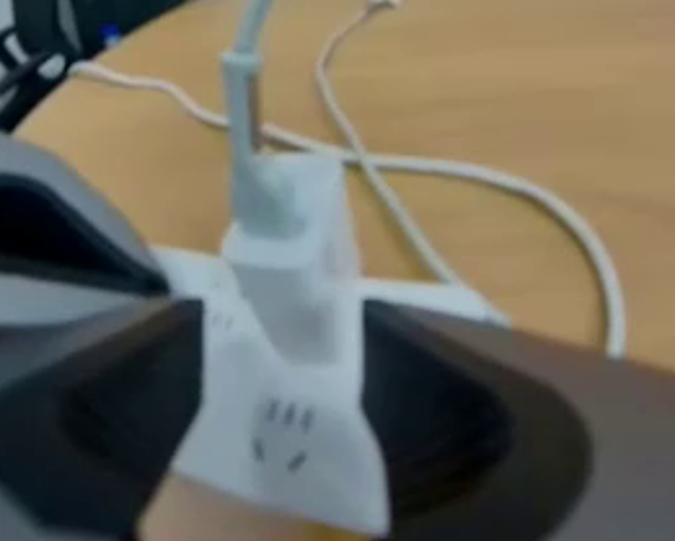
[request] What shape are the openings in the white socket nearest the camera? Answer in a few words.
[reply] Short, narrow slots
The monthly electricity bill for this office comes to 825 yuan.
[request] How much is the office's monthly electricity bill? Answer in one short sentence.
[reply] The office's monthly electricity bill is 825 yuan.
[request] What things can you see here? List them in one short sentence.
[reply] I can see a white power strip, a white plug-in adapter, pale cables, dark gripper fingers and a wooden table.
[request] Point [192, 122] further away than point [244, 348]?
[reply] yes
[request] please estimate depth for the charger at [285, 231]
[centimeters] Digits only.
[reply] 10.9
[request] Quick one: depth of point [34, 84] (centimeters)? Digits only.
[reply] 101.7
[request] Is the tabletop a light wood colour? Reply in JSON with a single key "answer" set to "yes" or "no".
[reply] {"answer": "yes"}
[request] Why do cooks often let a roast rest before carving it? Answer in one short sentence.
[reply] Resting helps the meat hold on to its juices when it is cut.
[request] How much farther into the scene does point [510, 164] lie than point [347, 472] (centimeters)? Digits only.
[reply] 9.5
